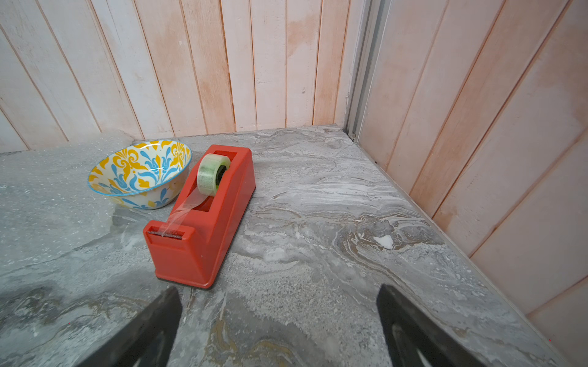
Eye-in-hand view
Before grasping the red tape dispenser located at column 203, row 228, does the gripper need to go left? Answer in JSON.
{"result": true}
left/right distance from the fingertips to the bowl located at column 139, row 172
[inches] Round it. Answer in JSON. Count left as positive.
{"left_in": 9}
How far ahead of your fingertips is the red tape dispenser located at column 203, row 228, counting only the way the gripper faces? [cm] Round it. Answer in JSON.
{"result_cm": 9}
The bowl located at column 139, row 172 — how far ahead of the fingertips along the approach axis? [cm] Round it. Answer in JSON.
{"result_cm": 22}
